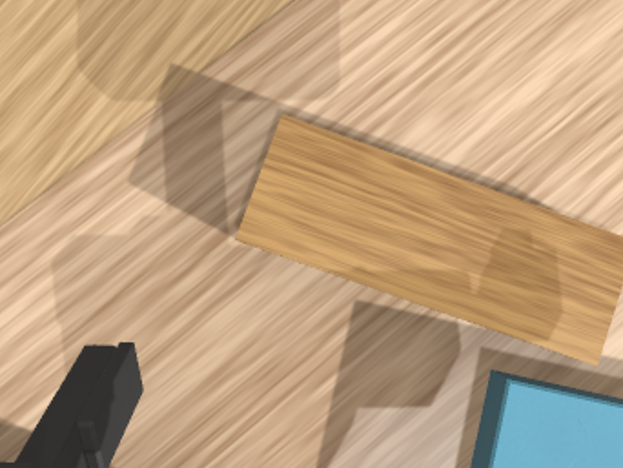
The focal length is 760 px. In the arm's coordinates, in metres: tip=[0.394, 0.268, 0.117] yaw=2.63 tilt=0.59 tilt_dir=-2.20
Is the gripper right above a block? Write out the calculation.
Block: pixel (436, 241)
Spot straight below the gripper: (377, 332)
Gap right in the image ≈ 0.013 m
Gap up in the image ≈ 0.024 m
Image right, in the arm's axes = (cos(yaw), sin(yaw)) = (cos(2.63), sin(2.63)) = (-0.872, 0.490)
Image up, in the arm's axes = (-sin(yaw), cos(yaw)) = (-0.490, -0.872)
Move = gap right · image right + gap up · image up = 0.013 · (-0.872, 0.490) + 0.024 · (-0.490, -0.872) = (-0.023, -0.015) m
Target = tip + move = (0.394, 0.268) + (-0.023, -0.015) = (0.371, 0.253) m
Length of the move = √((-0.023)² + (-0.015)²) = 0.027 m
Lined up (within 0.02 m)? 0.027 ≥ 0.02, so no
